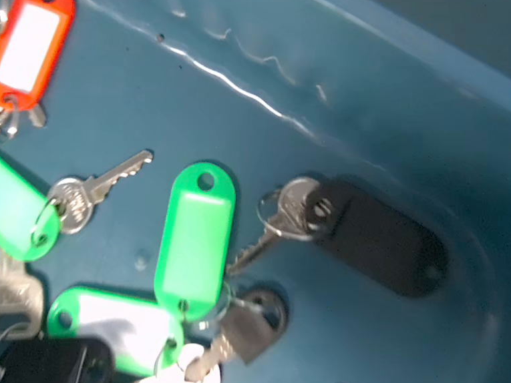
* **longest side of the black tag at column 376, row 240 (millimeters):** 49
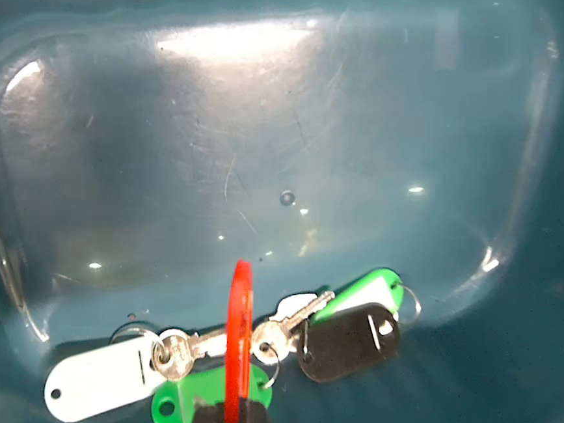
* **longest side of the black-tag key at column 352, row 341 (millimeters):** 46
